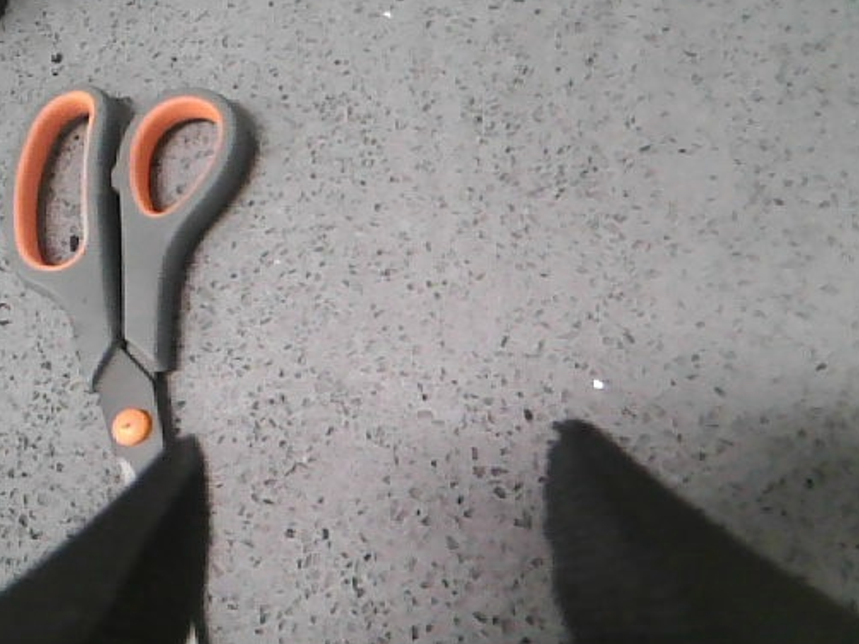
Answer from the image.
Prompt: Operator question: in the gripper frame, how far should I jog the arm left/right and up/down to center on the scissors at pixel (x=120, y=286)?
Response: Go 0.076 meters to the left and 0.022 meters down.

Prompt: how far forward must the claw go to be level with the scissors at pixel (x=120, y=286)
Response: It's 0.133 meters.

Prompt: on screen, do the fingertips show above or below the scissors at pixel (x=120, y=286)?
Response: The fingertips appear below the scissors at pixel (x=120, y=286) in the photo.

